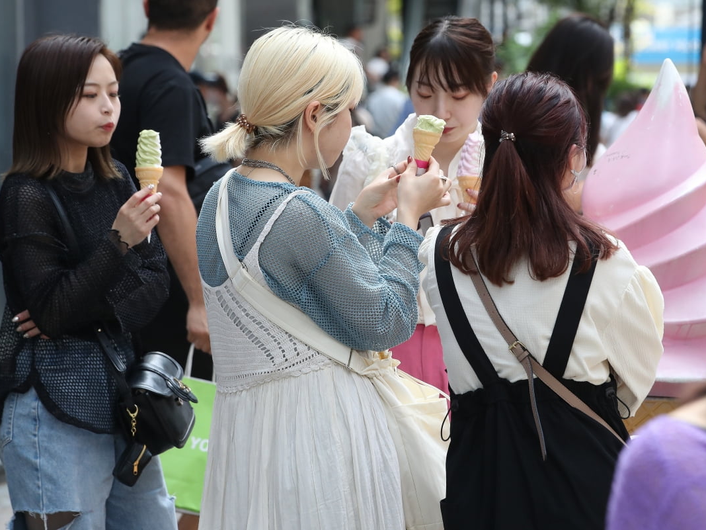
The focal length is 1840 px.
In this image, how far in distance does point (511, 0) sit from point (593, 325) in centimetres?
5656

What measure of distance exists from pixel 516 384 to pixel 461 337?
0.20 m

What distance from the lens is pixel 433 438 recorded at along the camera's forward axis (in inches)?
197

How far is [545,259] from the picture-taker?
434 cm

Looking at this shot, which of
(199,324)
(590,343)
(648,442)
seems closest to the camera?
(648,442)

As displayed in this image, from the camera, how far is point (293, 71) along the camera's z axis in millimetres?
4748

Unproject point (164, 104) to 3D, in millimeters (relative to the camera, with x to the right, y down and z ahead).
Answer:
(-751, -636, 7335)

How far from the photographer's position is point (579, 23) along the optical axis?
8195 millimetres

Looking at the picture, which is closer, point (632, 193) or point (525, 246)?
point (525, 246)

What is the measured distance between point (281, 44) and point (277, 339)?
2.50 ft

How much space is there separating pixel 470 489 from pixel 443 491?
16.3 inches

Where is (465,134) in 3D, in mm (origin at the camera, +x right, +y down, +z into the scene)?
(411, -477, 6751)

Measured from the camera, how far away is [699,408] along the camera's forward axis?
261cm

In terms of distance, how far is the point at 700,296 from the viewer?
574 cm

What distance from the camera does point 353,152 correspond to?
22.6ft

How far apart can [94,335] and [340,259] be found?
137 centimetres

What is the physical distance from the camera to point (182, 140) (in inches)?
287

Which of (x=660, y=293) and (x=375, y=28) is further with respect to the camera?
(x=375, y=28)

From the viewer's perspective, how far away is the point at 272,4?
37953 mm

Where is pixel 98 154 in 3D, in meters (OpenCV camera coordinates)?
(-0.83, -0.36, 6.00)

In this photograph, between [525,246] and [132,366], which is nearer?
[525,246]

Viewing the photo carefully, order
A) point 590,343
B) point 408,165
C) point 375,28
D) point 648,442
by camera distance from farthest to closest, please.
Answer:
point 375,28 > point 408,165 > point 590,343 > point 648,442

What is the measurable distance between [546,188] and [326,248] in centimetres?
56
